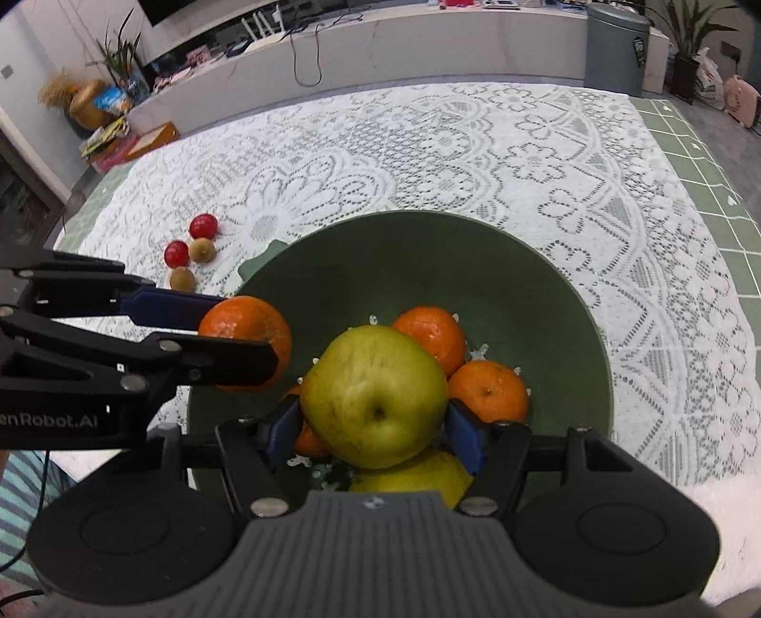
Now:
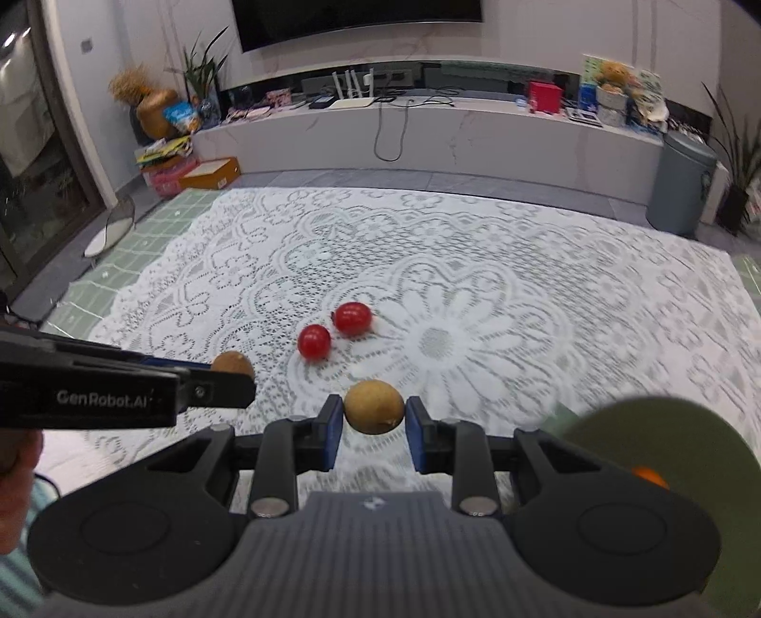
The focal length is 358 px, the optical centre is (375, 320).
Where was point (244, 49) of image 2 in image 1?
[153, 22]
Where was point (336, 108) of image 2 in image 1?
[251, 50]
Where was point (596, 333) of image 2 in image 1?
[422, 186]
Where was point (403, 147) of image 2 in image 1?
[322, 69]
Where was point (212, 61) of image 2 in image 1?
[127, 42]
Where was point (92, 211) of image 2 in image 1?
[55, 215]
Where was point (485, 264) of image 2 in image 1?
[324, 152]
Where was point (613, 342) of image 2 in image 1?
[441, 190]
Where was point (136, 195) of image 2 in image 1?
[88, 186]
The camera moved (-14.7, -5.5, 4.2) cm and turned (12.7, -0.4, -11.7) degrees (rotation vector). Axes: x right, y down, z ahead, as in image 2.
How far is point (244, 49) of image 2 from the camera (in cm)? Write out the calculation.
In image 1: (153, 22)
Lens distortion: too large to triangulate
Depth by eye: about 138.8 cm
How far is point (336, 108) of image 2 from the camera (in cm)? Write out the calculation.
In image 1: (251, 50)
Lens distortion: too large to triangulate
Depth by eye: about 141.9 cm
